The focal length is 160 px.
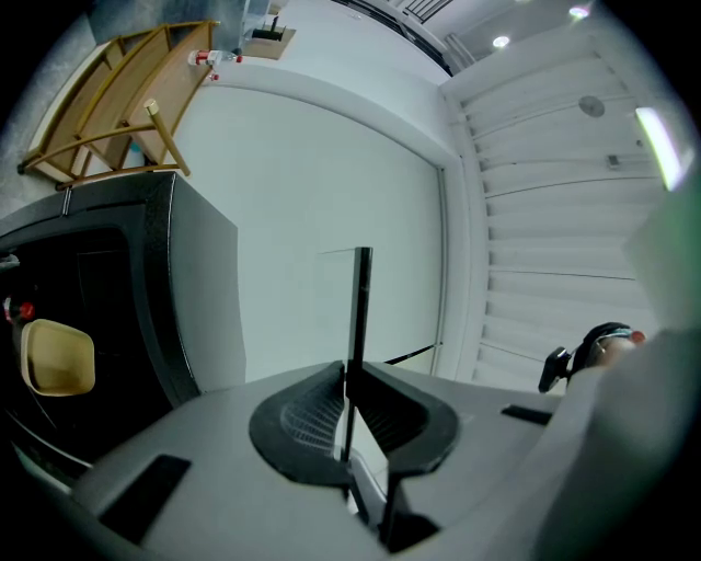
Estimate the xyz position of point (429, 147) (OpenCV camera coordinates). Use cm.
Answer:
(68.9, -114.7, 110.9)

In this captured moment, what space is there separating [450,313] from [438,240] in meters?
0.691

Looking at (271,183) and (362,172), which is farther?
(362,172)

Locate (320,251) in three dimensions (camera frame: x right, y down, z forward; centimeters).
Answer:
(-15.4, -15.4, 85.3)

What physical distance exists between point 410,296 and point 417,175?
39.71 inches

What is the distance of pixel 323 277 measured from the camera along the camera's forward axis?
0.872 m

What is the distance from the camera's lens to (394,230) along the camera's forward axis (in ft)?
3.598

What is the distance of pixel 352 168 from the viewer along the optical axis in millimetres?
903

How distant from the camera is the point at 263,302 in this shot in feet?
2.416

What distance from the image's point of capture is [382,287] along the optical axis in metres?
1.075

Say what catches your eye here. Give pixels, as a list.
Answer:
- pane (359, 308)

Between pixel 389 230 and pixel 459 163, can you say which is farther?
pixel 459 163

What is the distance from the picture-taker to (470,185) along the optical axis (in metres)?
1.245

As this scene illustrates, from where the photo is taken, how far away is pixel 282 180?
72.1 centimetres

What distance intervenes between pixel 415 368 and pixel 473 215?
1513 mm

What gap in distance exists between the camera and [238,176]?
0.619 meters

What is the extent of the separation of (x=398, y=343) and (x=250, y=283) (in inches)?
42.50

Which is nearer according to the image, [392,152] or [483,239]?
[392,152]
